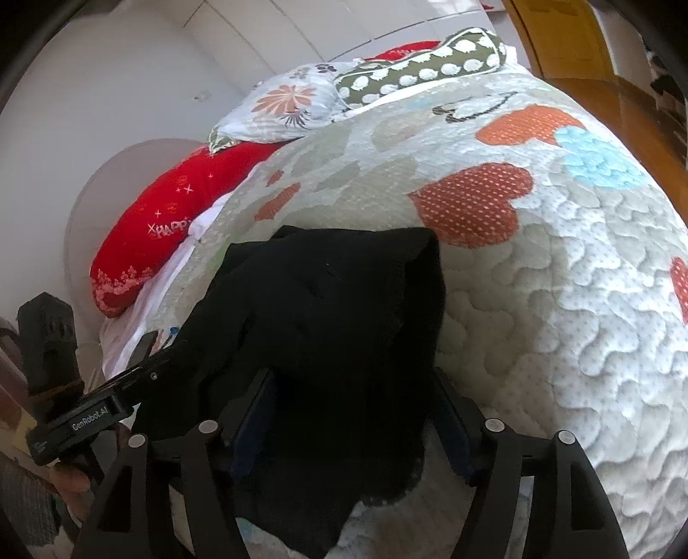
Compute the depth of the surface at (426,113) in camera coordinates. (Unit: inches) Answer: It's 11.1 in away.
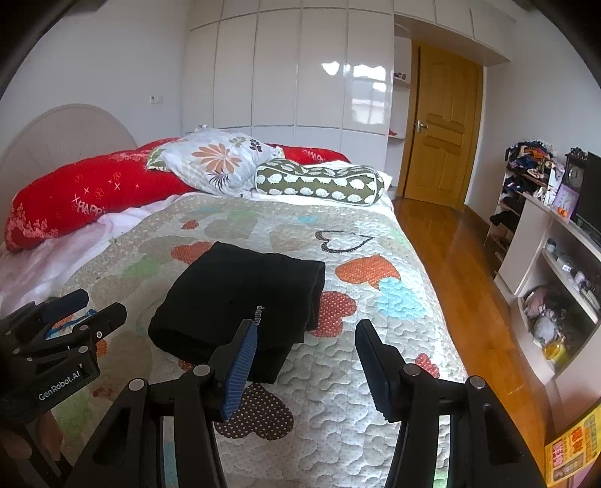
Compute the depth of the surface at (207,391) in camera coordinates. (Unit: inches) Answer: It's 2.7 in away.
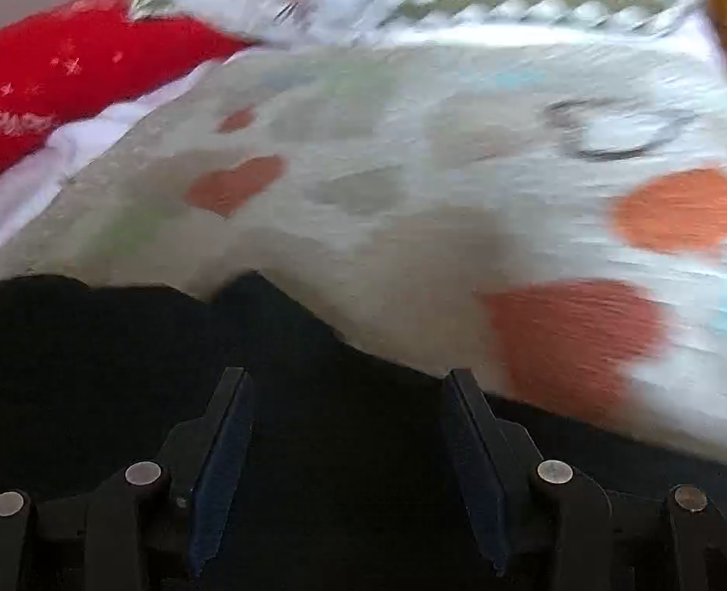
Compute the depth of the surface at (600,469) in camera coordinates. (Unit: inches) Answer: It's 5.9 in away.
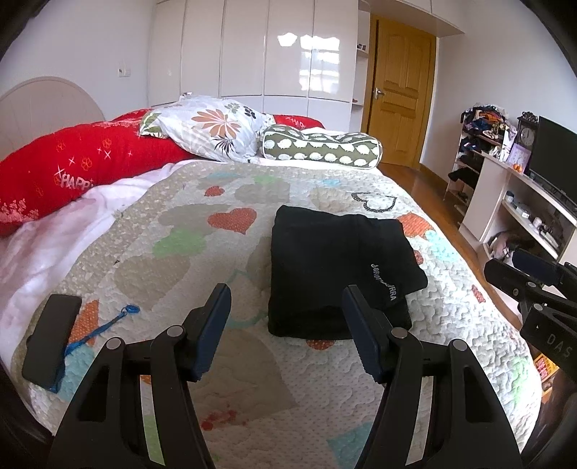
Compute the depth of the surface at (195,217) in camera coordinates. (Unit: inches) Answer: It's 15.9 in away.
